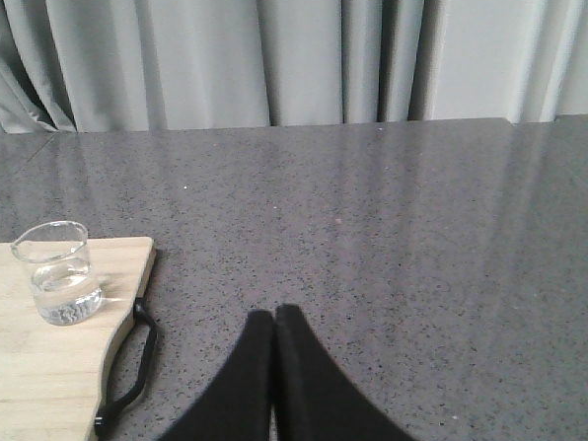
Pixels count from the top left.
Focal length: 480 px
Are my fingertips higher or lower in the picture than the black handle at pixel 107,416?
Higher.
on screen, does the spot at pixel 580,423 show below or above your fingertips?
Below.
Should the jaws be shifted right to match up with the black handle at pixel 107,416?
No.
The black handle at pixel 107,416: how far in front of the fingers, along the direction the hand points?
132 millimeters.
